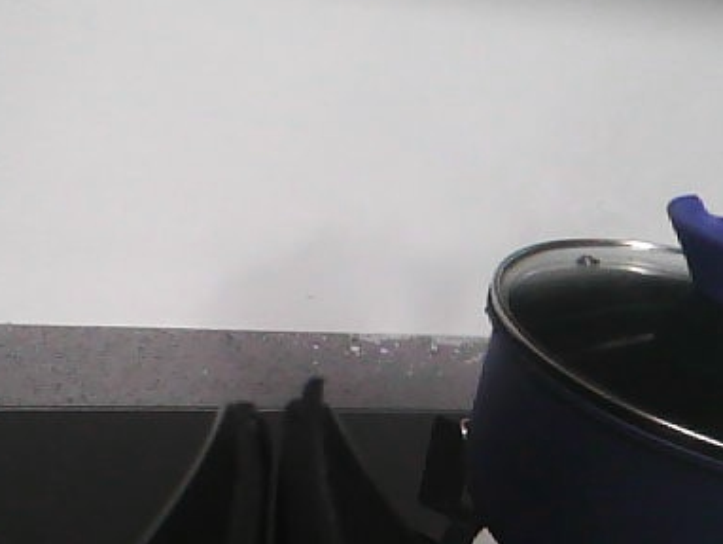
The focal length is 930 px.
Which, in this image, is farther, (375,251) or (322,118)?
(375,251)

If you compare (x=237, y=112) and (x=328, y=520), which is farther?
(x=237, y=112)

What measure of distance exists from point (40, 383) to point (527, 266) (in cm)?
28.6

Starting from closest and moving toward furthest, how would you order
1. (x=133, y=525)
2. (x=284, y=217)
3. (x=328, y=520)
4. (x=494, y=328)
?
(x=328, y=520), (x=494, y=328), (x=133, y=525), (x=284, y=217)

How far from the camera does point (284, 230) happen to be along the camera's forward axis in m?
0.595

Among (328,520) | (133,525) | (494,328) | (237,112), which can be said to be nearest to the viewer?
(328,520)

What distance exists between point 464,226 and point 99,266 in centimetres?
24.1

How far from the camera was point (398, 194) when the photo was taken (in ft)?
1.986

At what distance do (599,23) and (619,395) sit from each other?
341 mm

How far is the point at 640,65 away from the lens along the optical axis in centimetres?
60.8

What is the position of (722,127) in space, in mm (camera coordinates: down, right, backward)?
(-97, 240, -643)

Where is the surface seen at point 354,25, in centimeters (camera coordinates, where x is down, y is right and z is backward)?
(-14.6, -0.4, -54.5)

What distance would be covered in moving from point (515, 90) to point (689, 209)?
0.812 feet

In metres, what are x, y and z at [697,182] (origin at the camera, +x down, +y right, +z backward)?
(-0.062, 0.228, -0.656)

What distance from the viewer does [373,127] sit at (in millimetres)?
579

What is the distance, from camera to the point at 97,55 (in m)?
0.510

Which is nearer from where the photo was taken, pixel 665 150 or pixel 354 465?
pixel 354 465

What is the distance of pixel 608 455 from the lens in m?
0.319

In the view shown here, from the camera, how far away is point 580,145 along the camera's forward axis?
2.039 feet

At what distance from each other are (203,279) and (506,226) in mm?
207

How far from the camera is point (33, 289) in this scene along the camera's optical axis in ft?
1.856

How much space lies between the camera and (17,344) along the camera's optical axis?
21.76 inches

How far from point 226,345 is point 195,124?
0.481 feet
